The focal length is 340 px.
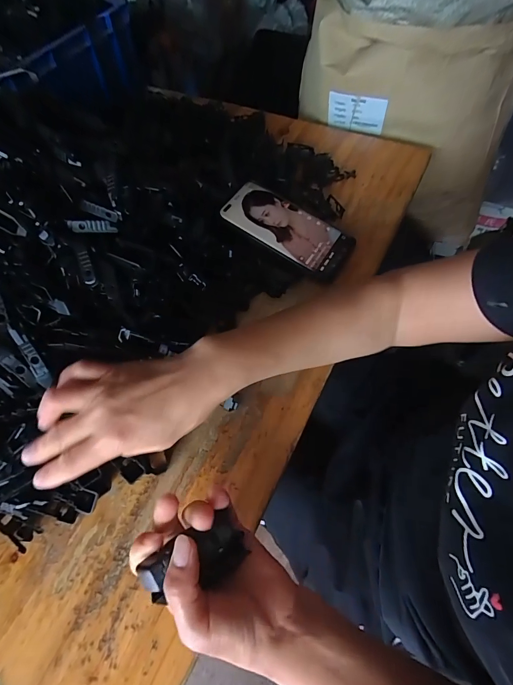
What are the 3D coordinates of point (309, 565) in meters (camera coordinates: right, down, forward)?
(0.065, 0.277, 0.413)

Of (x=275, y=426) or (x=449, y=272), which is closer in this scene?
(x=449, y=272)

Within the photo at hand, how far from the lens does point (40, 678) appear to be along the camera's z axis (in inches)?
9.74

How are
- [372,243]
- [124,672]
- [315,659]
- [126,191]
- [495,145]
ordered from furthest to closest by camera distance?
1. [495,145]
2. [372,243]
3. [126,191]
4. [124,672]
5. [315,659]

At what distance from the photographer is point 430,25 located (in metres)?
0.43

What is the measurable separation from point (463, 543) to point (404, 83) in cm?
58.3

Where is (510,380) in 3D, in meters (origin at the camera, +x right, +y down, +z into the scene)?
(0.172, 0.026, 0.228)

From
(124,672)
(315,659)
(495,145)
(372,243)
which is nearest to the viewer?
(315,659)

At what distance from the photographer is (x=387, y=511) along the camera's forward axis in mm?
363

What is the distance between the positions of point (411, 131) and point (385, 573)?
2.023ft

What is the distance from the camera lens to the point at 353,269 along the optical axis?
405 mm

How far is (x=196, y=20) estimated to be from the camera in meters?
1.00

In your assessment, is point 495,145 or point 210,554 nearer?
point 210,554

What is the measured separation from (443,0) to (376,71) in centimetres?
9.9

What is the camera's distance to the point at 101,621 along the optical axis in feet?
0.86

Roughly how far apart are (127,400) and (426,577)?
31.8 centimetres

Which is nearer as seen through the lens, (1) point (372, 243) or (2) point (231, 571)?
(2) point (231, 571)

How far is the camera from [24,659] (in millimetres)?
253

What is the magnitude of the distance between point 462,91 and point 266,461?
577mm

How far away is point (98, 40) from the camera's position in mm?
499

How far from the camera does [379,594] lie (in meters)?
0.35

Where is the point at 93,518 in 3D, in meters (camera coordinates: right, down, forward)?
(-0.145, 0.157, 0.297)
